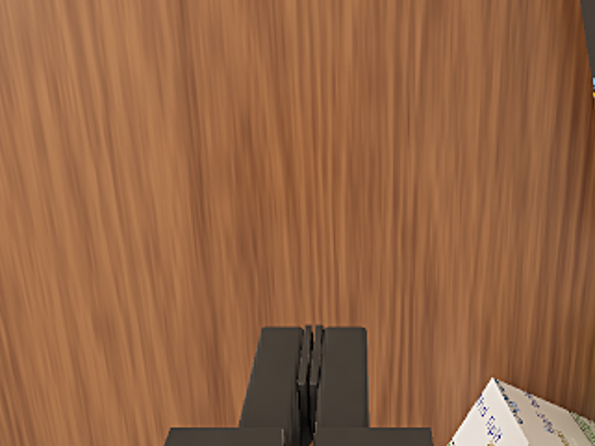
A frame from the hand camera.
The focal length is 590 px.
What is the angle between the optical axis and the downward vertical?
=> 19 degrees
